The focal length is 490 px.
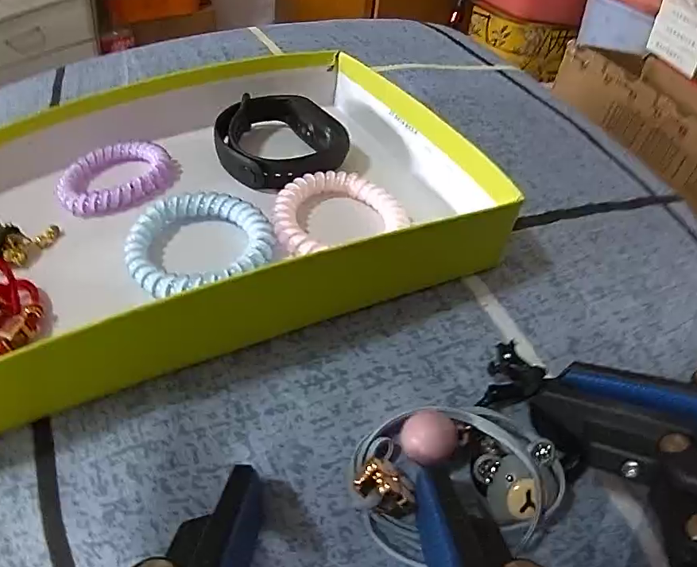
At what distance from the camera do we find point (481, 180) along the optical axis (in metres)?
0.18

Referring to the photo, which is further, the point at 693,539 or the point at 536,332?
the point at 536,332

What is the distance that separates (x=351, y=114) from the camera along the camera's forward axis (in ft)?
0.83

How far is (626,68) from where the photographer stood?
2.211ft

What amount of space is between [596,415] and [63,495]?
0.14m

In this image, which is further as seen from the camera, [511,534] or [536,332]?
[536,332]

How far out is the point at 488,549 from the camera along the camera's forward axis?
0.261 feet

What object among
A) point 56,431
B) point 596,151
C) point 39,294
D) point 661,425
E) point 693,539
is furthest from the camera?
point 596,151

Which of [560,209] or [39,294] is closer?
[39,294]

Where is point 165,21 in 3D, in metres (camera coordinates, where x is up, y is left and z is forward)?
(0.833, 0.549, 1.288)

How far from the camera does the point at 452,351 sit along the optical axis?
15.4 centimetres

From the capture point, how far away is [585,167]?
0.25 m

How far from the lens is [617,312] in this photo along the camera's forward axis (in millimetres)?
174

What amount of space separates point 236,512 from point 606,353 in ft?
0.45

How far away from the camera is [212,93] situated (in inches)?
9.05

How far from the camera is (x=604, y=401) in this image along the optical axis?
11.6 centimetres

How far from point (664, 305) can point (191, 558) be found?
20.2 cm

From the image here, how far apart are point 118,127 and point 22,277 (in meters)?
0.10

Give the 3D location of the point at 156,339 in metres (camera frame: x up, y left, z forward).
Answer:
(-0.014, 0.051, 0.122)

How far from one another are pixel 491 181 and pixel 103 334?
0.14 metres

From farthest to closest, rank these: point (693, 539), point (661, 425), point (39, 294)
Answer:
point (39, 294) > point (661, 425) > point (693, 539)

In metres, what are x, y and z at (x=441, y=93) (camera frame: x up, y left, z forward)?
(0.122, -0.059, 0.292)

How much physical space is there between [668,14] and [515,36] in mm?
346
